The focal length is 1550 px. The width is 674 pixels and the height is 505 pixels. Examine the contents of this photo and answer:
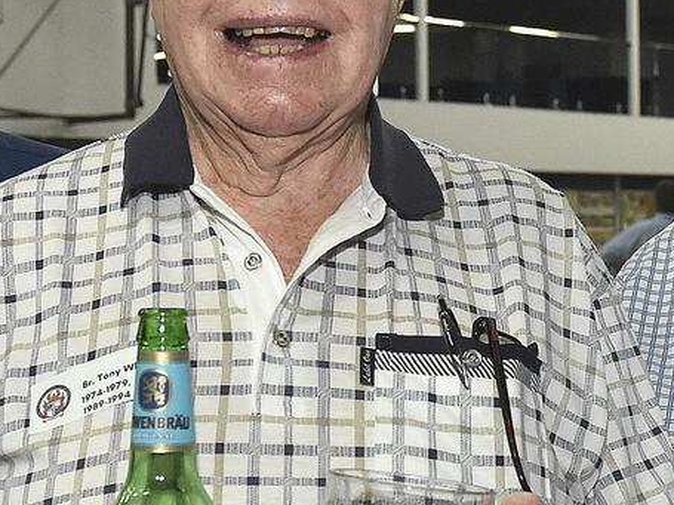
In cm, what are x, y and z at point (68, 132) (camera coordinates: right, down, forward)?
(-193, -87, 1142)

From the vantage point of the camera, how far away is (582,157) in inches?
656

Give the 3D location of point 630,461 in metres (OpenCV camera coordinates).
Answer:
(0.35, 0.25, 1.82)

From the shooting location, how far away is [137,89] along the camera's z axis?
1113 centimetres

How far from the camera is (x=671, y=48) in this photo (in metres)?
18.0

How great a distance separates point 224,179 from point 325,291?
198mm

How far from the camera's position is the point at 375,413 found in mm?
1726

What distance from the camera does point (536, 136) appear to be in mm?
16162

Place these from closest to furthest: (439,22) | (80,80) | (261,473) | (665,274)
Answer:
(261,473) → (665,274) → (80,80) → (439,22)

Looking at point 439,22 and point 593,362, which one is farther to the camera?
point 439,22

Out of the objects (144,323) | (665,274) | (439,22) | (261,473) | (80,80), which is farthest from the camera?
(439,22)

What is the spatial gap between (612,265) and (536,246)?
24.0 ft

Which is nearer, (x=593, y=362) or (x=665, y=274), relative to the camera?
(x=593, y=362)

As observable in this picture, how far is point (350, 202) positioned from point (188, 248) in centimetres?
20

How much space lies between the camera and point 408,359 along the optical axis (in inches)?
69.2

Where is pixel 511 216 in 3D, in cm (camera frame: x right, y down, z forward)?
(22, -4, 192)

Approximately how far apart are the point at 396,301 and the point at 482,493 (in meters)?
0.58

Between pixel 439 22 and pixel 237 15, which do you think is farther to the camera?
pixel 439 22

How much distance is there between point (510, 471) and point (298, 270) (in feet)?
1.08

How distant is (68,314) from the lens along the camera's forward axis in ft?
5.86

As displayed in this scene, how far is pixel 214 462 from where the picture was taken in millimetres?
1686

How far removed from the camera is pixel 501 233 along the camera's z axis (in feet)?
6.24

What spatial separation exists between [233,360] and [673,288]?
86 cm
